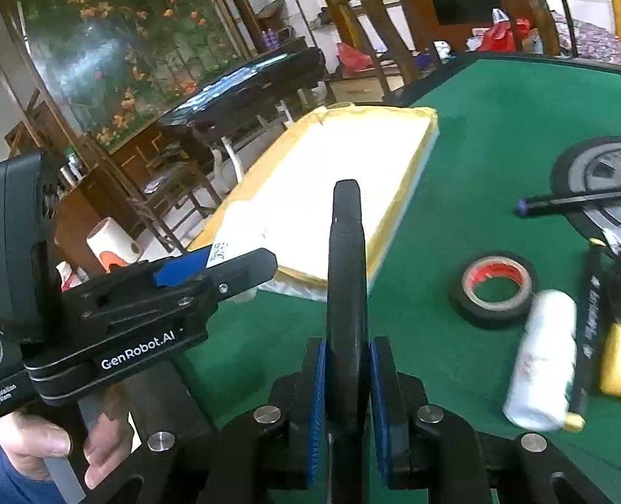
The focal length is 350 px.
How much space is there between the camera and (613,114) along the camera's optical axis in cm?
32.0

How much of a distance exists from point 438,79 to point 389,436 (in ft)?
2.33

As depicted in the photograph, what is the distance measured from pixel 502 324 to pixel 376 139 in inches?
11.42

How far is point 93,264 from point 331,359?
2690 mm

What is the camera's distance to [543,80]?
1.507 feet

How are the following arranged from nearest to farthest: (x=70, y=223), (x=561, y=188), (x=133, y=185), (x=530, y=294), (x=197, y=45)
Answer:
(x=530, y=294), (x=561, y=188), (x=133, y=185), (x=70, y=223), (x=197, y=45)

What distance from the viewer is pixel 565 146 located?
317 mm

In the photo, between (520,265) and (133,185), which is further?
(133,185)

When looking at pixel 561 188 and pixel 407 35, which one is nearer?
pixel 561 188

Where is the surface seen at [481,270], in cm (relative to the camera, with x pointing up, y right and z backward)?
(-1.3, 12.7, -23.7)

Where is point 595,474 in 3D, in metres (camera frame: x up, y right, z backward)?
(-0.126, 0.157, -0.112)

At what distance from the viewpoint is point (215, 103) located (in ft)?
4.79

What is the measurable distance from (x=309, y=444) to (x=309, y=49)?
1.97 m

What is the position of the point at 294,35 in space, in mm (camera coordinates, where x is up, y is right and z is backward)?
(2066, -198, -2834)

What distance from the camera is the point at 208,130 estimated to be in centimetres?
149.0

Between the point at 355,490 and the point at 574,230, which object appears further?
the point at 574,230

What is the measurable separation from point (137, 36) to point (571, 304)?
10.123ft

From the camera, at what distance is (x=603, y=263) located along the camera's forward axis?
0.19 meters

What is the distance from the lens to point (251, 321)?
319 millimetres

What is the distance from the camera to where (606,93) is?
0.36 m

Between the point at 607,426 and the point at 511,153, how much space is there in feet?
1.05

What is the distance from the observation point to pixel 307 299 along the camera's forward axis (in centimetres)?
30.7

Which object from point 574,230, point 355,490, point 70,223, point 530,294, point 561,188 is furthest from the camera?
point 70,223
